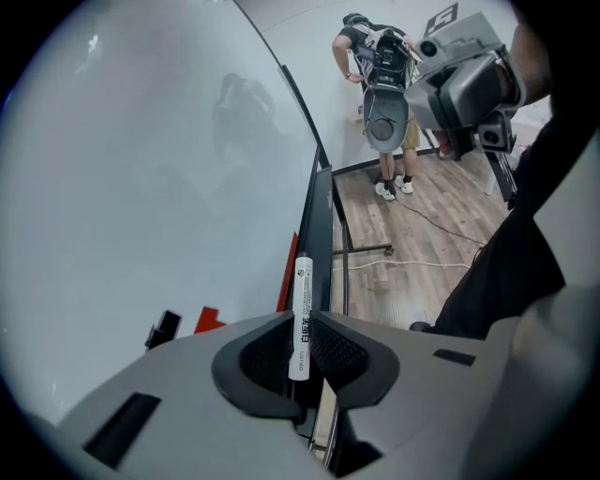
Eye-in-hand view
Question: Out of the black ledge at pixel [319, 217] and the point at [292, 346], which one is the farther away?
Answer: That would be the black ledge at pixel [319, 217].

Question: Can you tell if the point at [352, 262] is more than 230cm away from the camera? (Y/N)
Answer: N

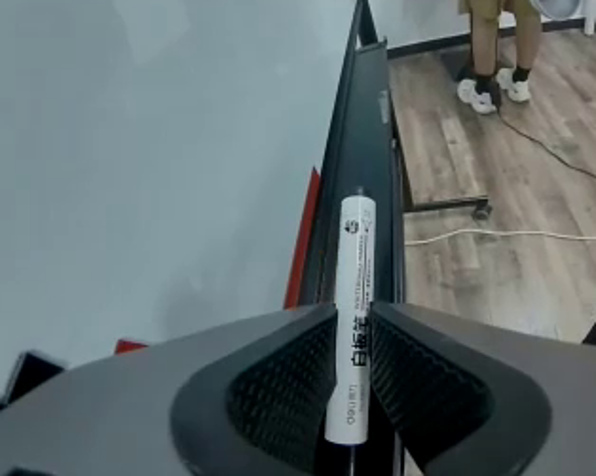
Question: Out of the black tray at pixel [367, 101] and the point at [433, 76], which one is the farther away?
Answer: That would be the point at [433, 76].

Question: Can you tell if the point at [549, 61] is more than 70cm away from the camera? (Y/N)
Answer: Y

